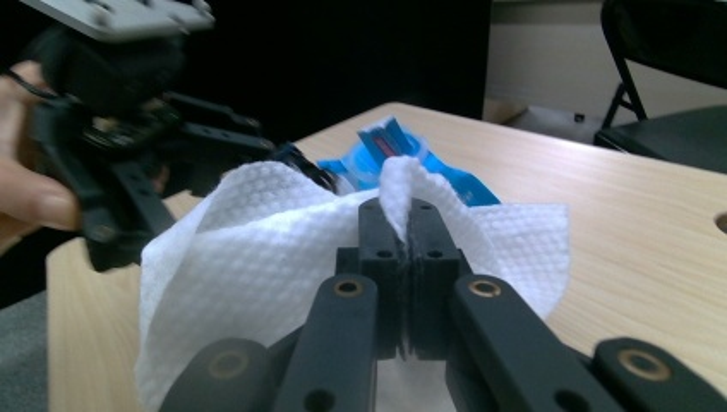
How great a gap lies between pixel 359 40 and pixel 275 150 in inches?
35.88

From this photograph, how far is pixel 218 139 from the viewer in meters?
0.203

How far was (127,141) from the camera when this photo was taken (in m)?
0.172

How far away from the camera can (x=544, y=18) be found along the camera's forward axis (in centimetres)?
145.1

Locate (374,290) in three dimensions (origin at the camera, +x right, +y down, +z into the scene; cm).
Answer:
(0.2, 1.5, 6.7)

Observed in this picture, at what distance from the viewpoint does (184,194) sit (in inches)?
21.39

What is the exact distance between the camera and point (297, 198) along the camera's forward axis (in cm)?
10.9

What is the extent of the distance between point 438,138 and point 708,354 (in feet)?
1.312

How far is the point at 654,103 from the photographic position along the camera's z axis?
4.339ft

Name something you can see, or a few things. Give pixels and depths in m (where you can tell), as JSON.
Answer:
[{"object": "white wipe", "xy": [258, 249], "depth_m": 0.094}, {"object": "blue packet", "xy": [450, 179]}]

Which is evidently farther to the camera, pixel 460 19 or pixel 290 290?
pixel 460 19

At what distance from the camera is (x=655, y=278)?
286mm

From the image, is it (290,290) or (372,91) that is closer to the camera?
(290,290)

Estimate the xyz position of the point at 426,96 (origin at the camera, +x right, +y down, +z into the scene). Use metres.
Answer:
(0.208, -0.357, 1.233)

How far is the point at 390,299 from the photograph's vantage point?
0.250 feet

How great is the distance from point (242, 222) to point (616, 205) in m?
0.389

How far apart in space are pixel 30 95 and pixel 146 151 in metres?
0.055

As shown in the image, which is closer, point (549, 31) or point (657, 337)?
point (657, 337)
